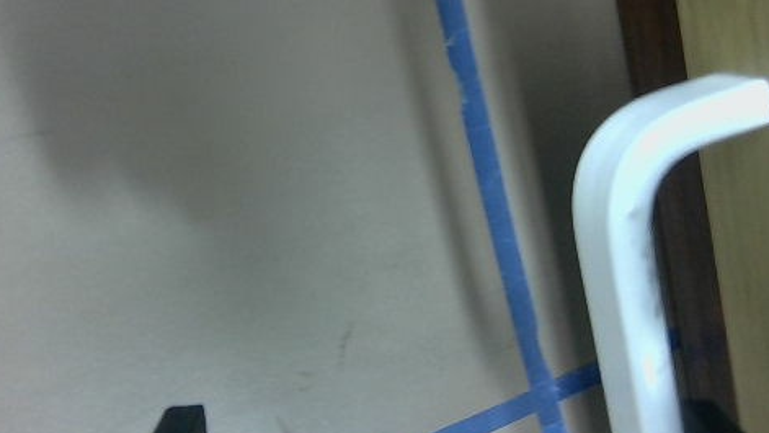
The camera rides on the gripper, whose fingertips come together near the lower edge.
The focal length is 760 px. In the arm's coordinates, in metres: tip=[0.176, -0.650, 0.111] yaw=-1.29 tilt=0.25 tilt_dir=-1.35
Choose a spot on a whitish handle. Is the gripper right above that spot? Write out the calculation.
Whitish handle: at (691, 115)
Spot straight below the gripper: (330, 268)
Error right in the image ≈ 0.075 m
Error up in the image ≈ 0.059 m
Image right, in the arm's axes = (cos(yaw), sin(yaw)) = (cos(-1.29), sin(-1.29)) = (0.277, -0.961)
Image up, in the arm's axes = (-sin(yaw), cos(yaw)) = (0.961, 0.277)
Move = error right · image right + error up · image up = 0.075 · (0.277, -0.961) + 0.059 · (0.961, 0.277) = (0.077, -0.056) m
New position = tip + move = (0.176, -0.650) + (0.077, -0.056) = (0.253, -0.706) m
Distance to move = √(0.077² + (-0.056)²) = 0.095 m
Lined up (within 0.02 m)? 0.095 ≥ 0.02, so no
